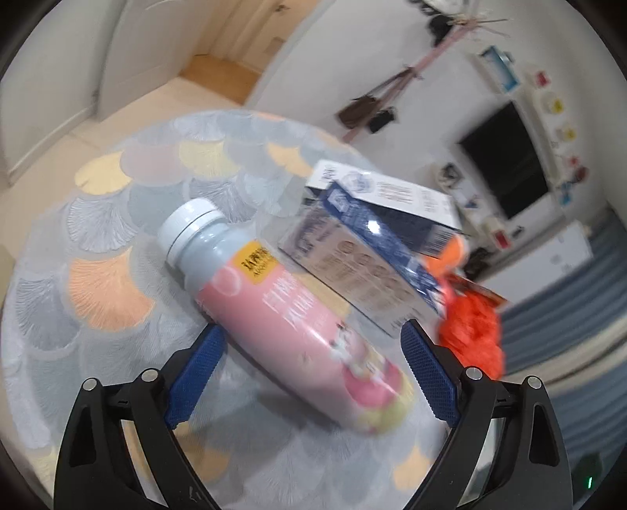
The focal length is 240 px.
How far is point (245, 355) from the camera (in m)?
0.128
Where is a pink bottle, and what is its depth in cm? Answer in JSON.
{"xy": [290, 314], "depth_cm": 10.6}
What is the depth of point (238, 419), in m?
0.106
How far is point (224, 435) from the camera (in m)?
0.097
